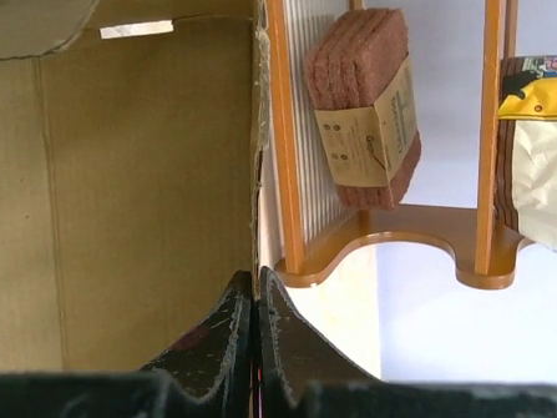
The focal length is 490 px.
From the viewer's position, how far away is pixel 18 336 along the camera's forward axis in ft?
0.658

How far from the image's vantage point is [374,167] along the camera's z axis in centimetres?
40.4

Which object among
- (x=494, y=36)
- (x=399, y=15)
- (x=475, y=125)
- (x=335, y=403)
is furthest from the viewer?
(x=475, y=125)

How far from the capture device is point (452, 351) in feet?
2.214

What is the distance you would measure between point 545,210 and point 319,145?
7.47 inches

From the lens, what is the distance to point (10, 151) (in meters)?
0.188

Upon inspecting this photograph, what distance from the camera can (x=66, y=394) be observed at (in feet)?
0.106

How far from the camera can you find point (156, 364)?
80 millimetres

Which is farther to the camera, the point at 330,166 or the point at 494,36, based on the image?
the point at 330,166

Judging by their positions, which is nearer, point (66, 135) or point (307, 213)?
point (66, 135)

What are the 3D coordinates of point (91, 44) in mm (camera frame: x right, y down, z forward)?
(-74, -65, 191)

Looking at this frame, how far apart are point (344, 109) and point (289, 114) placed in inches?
2.04

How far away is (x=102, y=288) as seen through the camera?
21.2cm

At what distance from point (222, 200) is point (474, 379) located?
0.624 meters

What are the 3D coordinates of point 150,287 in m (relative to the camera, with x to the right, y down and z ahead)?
(-0.055, 0.034, 0.208)

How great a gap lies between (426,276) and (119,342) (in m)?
0.517

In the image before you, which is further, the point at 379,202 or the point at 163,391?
the point at 379,202

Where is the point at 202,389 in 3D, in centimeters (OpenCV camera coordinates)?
(-1.0, 2.5, 6.6)

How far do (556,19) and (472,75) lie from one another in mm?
95

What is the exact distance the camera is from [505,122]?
1.102 feet

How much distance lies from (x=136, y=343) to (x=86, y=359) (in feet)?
0.083

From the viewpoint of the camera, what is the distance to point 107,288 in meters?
0.212

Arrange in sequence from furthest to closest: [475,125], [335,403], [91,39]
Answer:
[475,125], [91,39], [335,403]
